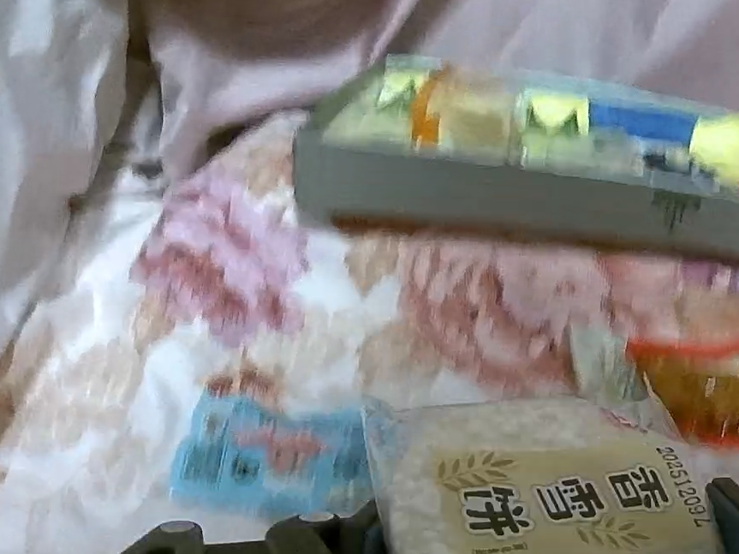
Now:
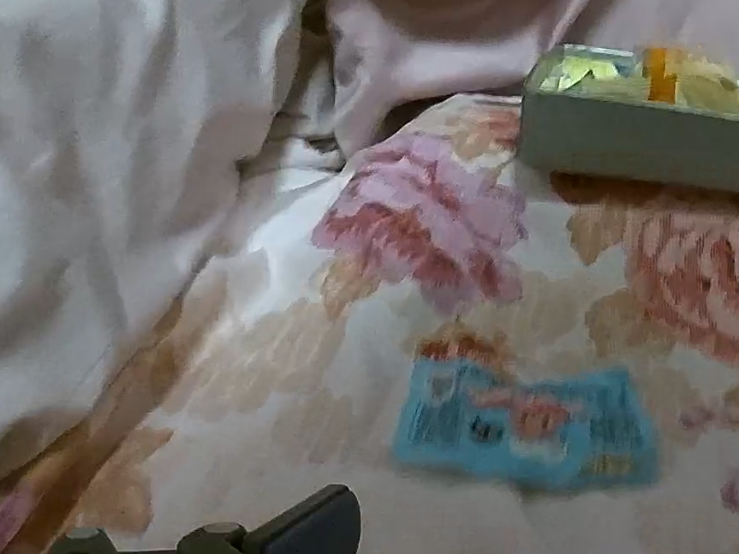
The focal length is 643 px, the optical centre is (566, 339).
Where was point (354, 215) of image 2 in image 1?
[160, 255]
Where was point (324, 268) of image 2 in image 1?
[137, 305]
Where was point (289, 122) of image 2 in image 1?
[121, 151]
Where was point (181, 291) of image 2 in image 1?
[12, 339]
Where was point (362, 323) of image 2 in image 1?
[160, 361]
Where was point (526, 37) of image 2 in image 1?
[350, 50]
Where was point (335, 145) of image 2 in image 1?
[161, 172]
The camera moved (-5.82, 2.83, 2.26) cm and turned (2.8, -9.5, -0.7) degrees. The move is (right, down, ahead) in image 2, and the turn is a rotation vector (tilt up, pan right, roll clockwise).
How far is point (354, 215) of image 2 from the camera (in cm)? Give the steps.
In image 1: (160, 255)
Lens distortion: too large to triangulate
Estimated depth ≈ 28.5 cm
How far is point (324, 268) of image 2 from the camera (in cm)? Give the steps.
In image 1: (137, 305)
Lens distortion: too large to triangulate
Estimated depth ≈ 28.8 cm
